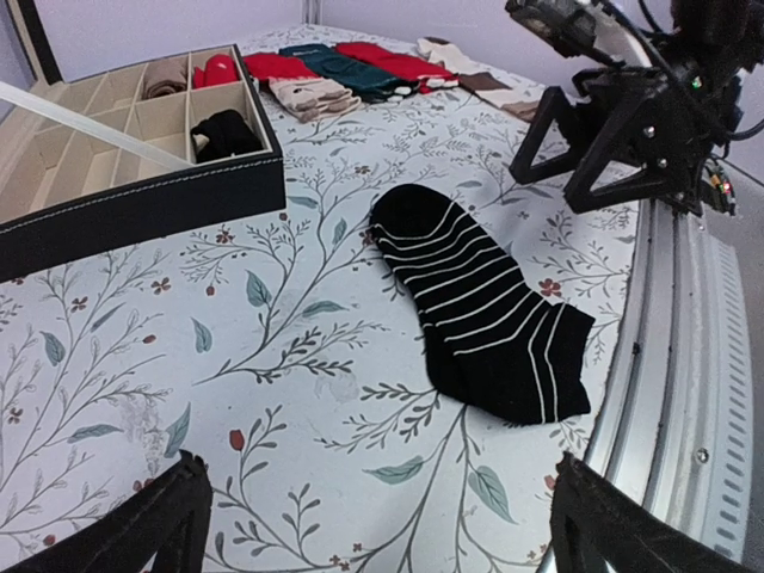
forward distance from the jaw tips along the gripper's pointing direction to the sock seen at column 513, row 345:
123 millimetres
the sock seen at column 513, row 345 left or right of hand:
right
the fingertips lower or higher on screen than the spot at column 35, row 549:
higher
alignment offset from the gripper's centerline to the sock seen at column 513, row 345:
right: 77 millimetres, down: 42 millimetres
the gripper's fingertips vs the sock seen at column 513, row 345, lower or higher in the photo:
lower
